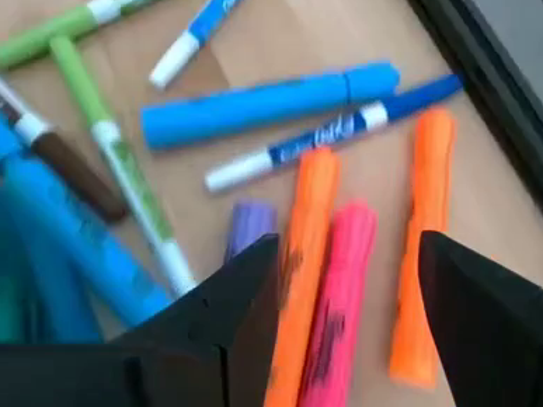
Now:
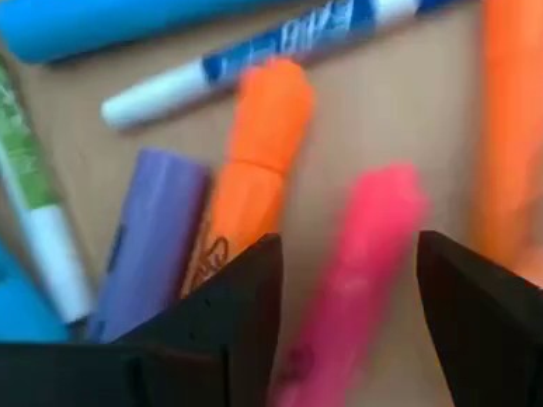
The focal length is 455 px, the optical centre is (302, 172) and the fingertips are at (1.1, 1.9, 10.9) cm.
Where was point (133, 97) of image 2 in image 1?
[227, 171]
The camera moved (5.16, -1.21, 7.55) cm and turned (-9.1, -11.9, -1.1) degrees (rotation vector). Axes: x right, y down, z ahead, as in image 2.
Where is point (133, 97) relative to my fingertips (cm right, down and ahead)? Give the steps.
Match in image 1: (227, 171)
Lens distortion: small
Without the rotation = (227, 171) rotated by (9.1, 11.9, 1.1) degrees = (323, 98)
Shift in x = 323 − 133 = 190 px
Pixels from centre = 323 − 302 = 21 px
Depth = (focal length × move right − pixels from centre × move ahead) ÷ shift = (455 × 5.16 − 21 × 7.55) ÷ 190 = (2347.8 − 158.55) ÷ 190 = 2189.25 ÷ 190 = 11.5 cm
Right of the camera = (x − centre x) × depth ÷ focal length = (133 − 302) × 11.5 ÷ 455 = -4.3 cm
Down from the camera = (y − centre y) × depth ÷ focal length = (97 − 172) × 11.5 ÷ 455 = -1.9 cm
From the fingertips = (right, down, depth) − fingertips = (-4.3, -1.9, 11.5) − (1.1, 1.9, 10.9) = (-5.4, -3.8, 0.6) cm
Between the fingers? no
